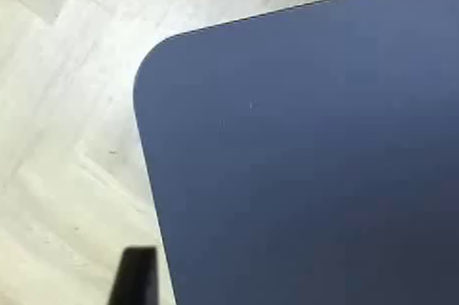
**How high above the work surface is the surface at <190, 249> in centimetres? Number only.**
0.0

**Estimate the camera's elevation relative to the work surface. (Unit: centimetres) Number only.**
59.8

